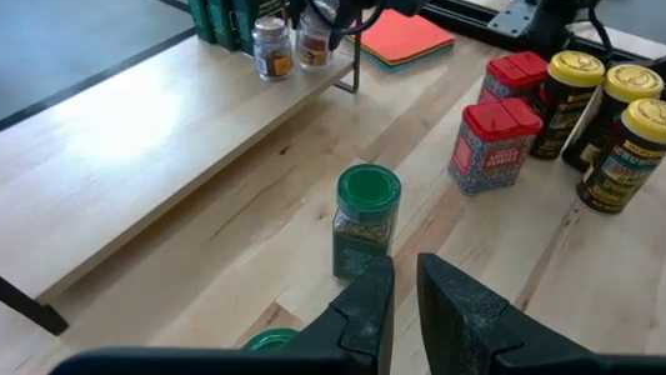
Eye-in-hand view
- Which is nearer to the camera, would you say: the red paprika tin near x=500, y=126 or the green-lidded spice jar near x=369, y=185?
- The green-lidded spice jar.
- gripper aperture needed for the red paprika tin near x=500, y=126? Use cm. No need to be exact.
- 7 centimeters.
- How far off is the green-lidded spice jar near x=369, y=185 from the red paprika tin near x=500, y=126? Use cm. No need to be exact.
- 16 centimeters.
